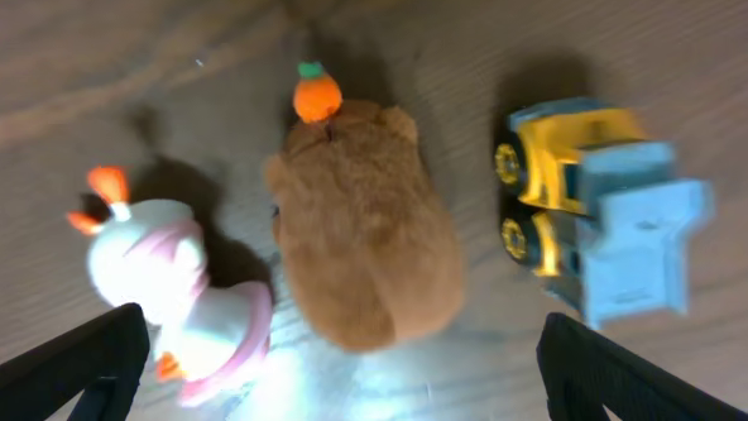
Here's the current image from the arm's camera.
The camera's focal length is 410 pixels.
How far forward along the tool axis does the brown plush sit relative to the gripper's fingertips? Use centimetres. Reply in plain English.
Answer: To be level with the brown plush, the gripper must still advance 6.4 centimetres.
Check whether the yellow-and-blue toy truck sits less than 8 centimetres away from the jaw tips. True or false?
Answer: False
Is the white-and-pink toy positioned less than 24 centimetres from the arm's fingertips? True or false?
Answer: True
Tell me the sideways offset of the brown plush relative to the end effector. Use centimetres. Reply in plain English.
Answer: The left/right displacement of the brown plush relative to the tool tip is 1.0 centimetres to the right.
